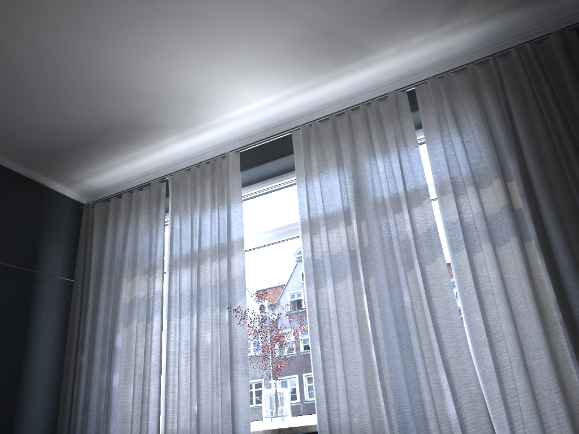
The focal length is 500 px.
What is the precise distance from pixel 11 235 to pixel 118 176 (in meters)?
0.96

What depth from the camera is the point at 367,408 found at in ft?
8.77

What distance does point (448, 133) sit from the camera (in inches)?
117

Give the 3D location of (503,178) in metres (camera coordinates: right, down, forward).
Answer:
(1.16, -0.25, 2.72)

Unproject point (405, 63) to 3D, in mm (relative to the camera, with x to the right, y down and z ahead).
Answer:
(771, -1081, 3344)

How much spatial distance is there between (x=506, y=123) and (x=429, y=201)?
24.2 inches

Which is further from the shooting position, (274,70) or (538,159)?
(274,70)

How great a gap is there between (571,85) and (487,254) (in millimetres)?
1031

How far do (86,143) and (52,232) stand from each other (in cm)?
90

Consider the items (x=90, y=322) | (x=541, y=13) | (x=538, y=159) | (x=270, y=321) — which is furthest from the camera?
(x=90, y=322)

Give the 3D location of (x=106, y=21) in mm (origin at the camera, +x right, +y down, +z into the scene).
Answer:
(-1042, -1159, 2857)

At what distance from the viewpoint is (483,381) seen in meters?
2.45

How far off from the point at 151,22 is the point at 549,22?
242 centimetres

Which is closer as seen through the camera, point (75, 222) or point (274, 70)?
point (274, 70)

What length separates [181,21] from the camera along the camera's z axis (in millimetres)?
2896

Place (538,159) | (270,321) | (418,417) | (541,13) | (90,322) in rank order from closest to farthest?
(418,417) < (538,159) < (541,13) < (270,321) < (90,322)

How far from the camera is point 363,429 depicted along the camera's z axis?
2624mm

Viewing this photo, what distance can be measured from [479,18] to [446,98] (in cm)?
50

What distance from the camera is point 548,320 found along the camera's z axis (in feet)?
7.83

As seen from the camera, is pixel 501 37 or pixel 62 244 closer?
pixel 501 37

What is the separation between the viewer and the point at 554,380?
7.64ft

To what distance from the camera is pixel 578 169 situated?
100 inches

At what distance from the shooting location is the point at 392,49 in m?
3.22
